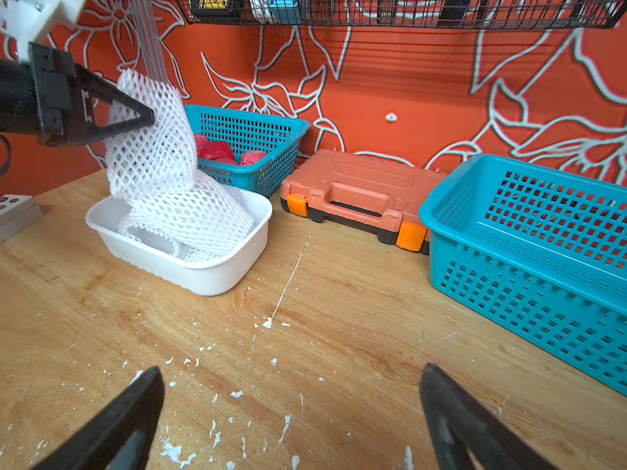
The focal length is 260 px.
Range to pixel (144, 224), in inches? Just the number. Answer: 12.2
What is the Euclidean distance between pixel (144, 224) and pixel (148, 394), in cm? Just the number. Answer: 28.3
